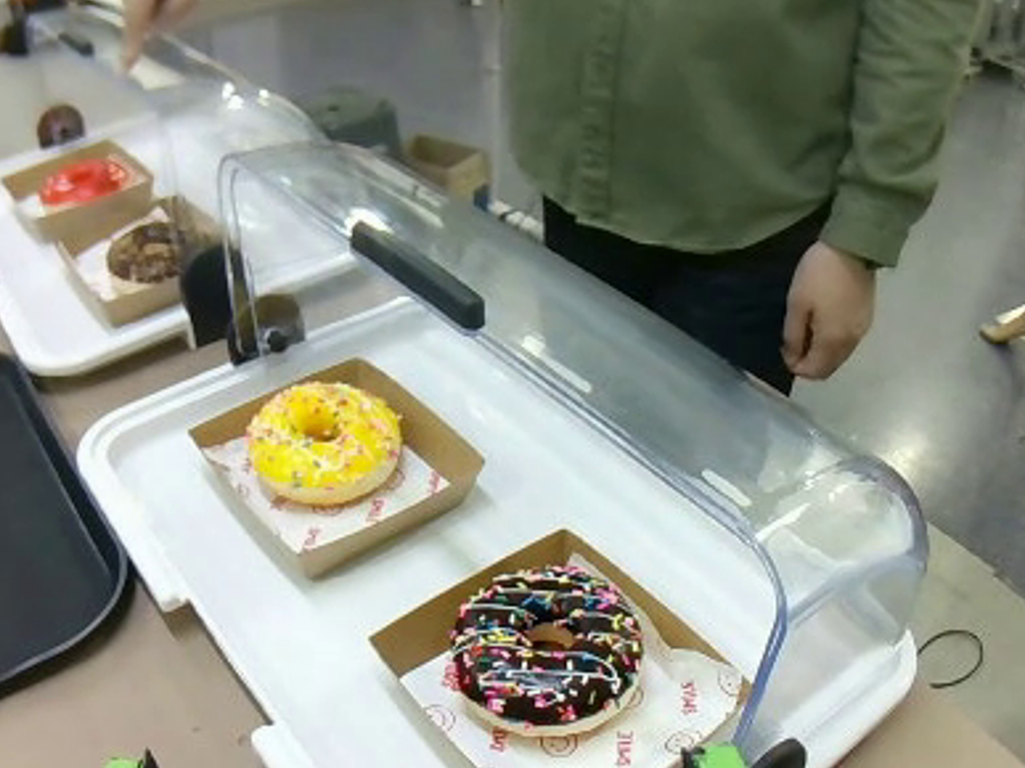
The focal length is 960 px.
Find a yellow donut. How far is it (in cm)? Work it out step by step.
Position in the image: (327, 438)
Endpoints: (250, 443), (401, 443)
Apparent span = 401 - 250 = 151 px
Real span ≈ 9.2 cm
Distance from the camera = focal length × real span / apparent span = 960 × 9.2 / 151 = 58.5 cm
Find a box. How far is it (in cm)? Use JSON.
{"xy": [72, 226], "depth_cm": 84.2}
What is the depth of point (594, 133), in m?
0.69
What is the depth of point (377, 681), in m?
0.47
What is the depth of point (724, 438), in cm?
35.7
